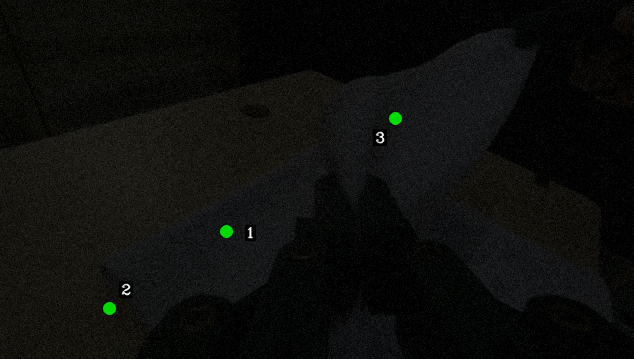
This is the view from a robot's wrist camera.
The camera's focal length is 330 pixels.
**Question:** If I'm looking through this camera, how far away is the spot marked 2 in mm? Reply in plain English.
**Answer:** About 256 millimeters.

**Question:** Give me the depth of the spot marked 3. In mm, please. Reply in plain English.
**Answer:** About 170 millimeters from the camera.

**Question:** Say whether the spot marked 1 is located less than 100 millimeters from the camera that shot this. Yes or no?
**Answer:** no

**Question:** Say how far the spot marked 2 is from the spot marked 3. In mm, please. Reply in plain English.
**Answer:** That's roughly 261 millimeters.

